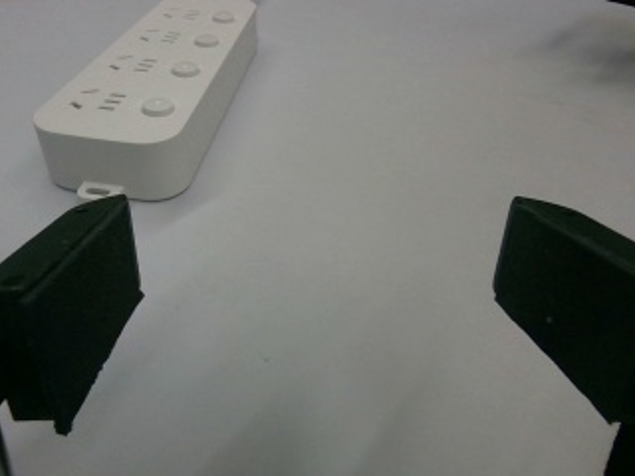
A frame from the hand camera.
**Question:** Depth estimate for the surface at [290, 300], please. I need it in inches.
**Answer:** 6.5 inches.

**Question:** does the surface at [165, 344] sit further than 4 inches away from the lens
**Answer:** yes

**Question:** How distant is the surface at [437, 54] from the surface at [165, 344]? I need it in inches.
**Answer:** About 12.9 inches.

**Question:** depth from camera for the surface at [48, 104]
I need it in inches.
**Answer:** 7.4 inches or so.

**Question:** Given the surface at [399, 34] and the surface at [0, 62], return the one closer to the camera.
**Answer:** The nearer one is the surface at [0, 62].

